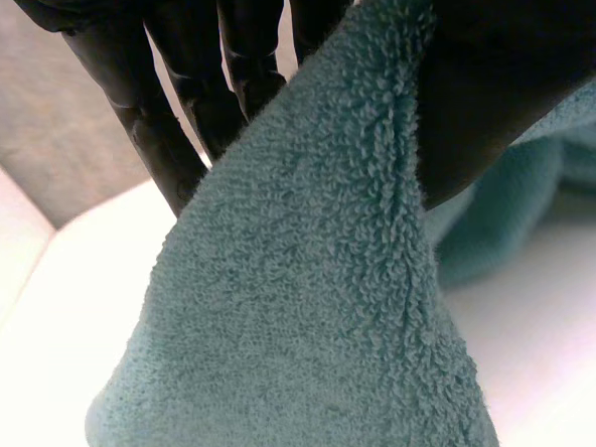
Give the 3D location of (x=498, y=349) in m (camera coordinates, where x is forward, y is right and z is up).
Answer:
(0.233, 0.121, -0.076)

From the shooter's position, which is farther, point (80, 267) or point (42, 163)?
point (42, 163)

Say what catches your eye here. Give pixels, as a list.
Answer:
- towel (307, 316)

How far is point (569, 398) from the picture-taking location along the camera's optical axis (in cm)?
20.0

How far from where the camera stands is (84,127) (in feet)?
2.120

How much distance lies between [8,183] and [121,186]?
162 mm

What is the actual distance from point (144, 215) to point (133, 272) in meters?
0.155

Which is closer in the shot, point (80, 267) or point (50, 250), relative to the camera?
point (80, 267)

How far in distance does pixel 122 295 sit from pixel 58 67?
0.410 m

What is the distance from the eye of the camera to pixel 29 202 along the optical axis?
65.5cm

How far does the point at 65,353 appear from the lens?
1.169 feet

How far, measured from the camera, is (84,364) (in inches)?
12.97

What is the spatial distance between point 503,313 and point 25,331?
463mm

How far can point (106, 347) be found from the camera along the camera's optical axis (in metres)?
0.336

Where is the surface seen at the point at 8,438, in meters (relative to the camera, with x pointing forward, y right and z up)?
(0.295, -0.215, -0.160)

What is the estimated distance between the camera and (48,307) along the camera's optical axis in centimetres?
44.9

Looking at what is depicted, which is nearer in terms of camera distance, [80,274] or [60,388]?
[60,388]

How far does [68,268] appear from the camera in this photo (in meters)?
0.521
